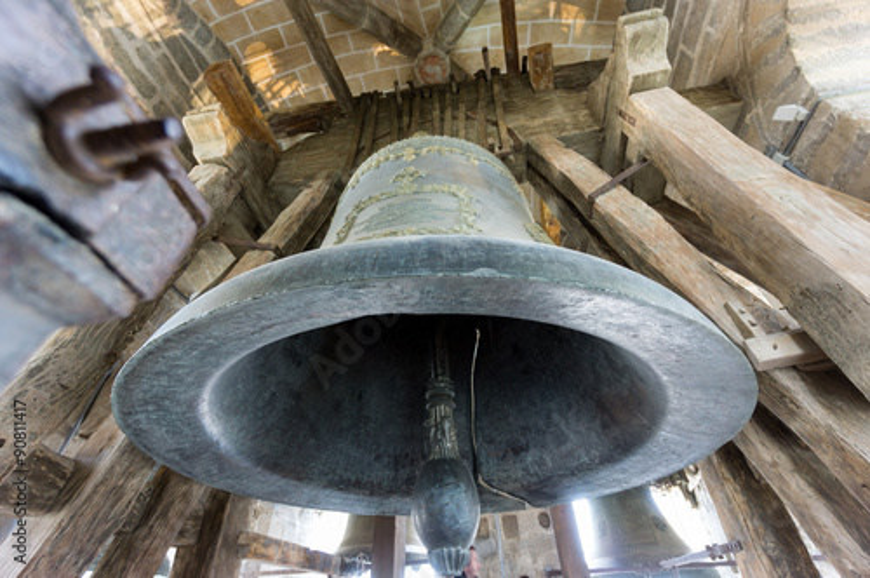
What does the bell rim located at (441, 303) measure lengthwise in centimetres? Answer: 143 centimetres
